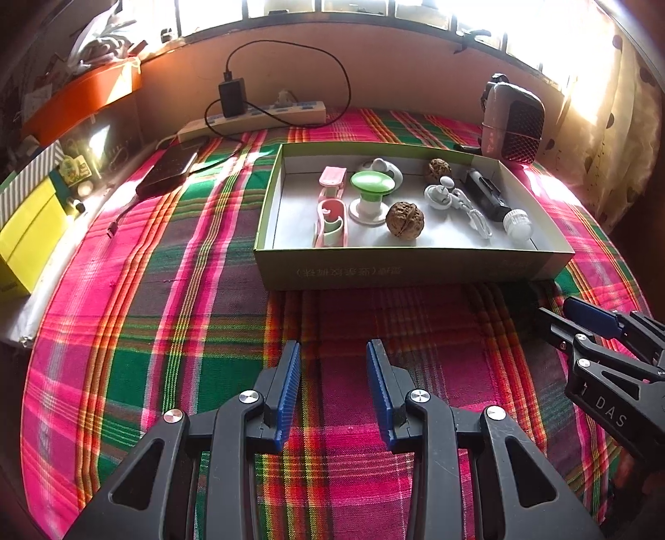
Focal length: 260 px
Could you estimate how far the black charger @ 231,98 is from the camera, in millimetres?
Around 314 mm.
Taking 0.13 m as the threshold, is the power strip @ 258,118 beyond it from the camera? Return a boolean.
true
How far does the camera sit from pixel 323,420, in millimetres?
Somewhere near 110 mm.
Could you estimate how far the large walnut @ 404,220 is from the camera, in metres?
It's roughly 0.165 m from the lens.
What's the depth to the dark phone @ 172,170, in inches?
Estimated at 9.7 in.
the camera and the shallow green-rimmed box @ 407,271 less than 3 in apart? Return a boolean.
false
